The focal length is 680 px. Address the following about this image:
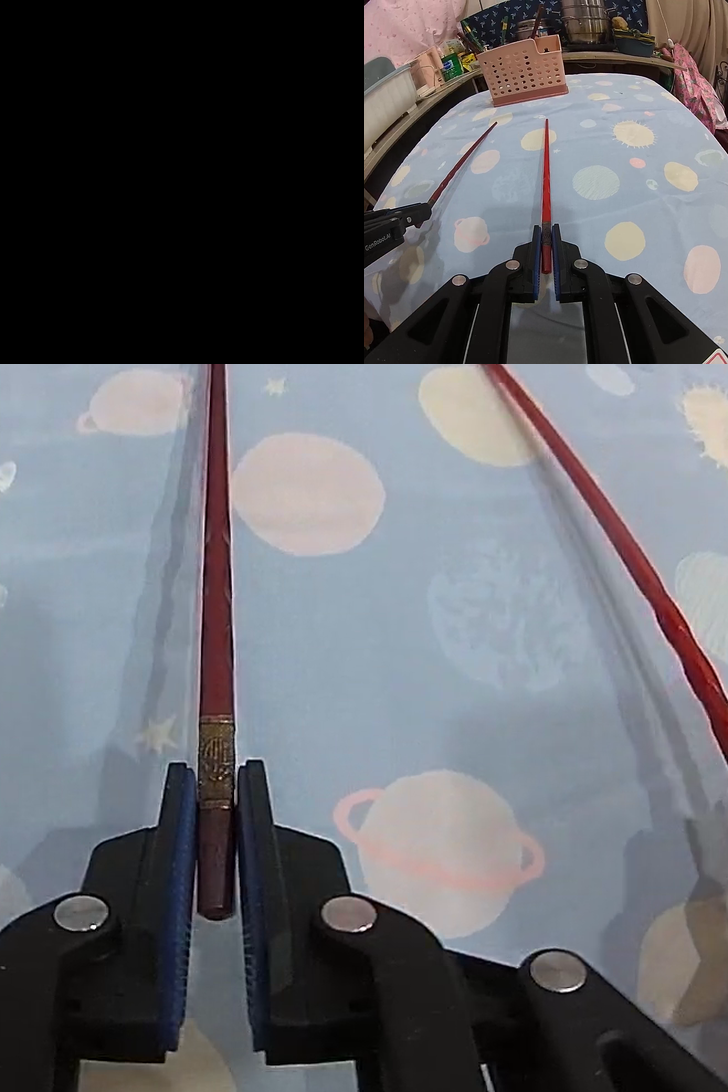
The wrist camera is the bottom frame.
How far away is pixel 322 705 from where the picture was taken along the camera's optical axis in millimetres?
170

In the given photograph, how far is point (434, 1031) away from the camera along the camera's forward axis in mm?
64

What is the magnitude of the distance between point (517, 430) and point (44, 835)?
0.668ft

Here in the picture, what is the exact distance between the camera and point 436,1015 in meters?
0.066

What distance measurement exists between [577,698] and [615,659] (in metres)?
0.021

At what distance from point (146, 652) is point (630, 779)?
13.6cm

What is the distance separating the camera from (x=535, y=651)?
19.1 cm

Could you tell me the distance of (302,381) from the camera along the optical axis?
21.4cm

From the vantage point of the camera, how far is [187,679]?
164mm

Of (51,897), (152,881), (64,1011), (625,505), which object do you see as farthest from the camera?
(625,505)

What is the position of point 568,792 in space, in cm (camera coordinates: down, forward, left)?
(1.8, 17.6, -5.5)

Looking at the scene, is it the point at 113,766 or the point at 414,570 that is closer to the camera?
the point at 113,766

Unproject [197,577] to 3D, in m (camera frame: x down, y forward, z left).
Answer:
(-0.040, 0.176, 0.045)

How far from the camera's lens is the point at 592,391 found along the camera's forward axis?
25.0cm

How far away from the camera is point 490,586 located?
0.642 ft

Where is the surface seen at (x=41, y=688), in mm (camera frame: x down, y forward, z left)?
(-8, 154, 79)

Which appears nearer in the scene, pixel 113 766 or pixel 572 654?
pixel 113 766

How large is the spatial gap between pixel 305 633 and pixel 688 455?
19.1cm

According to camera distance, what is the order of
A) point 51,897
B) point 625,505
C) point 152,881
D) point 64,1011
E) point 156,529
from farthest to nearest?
point 625,505, point 156,529, point 51,897, point 152,881, point 64,1011

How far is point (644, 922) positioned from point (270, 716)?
0.374ft

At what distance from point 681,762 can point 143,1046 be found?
0.170m

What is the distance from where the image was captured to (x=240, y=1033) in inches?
5.38

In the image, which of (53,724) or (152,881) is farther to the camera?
(53,724)
